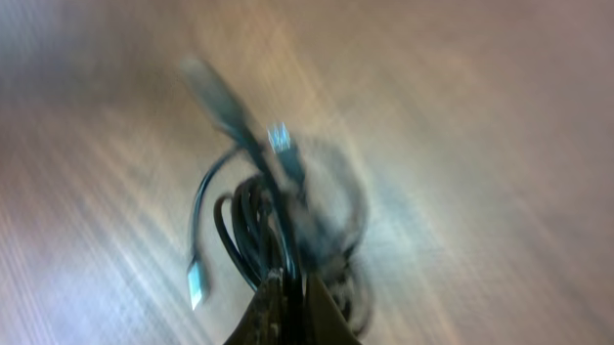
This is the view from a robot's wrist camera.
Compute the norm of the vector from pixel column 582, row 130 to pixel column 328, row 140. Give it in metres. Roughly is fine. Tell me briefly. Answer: Measured point to point, pixel column 582, row 130 and pixel column 328, row 140 are 0.22 m apart.
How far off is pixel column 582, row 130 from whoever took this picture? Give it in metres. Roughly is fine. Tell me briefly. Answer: Measured from the camera, pixel column 582, row 130 is 0.27 m away.
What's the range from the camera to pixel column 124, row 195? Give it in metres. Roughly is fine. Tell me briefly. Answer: Seen from the camera, pixel column 124, row 195 lies at a depth of 0.26 m.
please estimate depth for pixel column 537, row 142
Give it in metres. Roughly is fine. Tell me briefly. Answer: Along the camera's viewing axis, pixel column 537, row 142 is 0.27 m out.
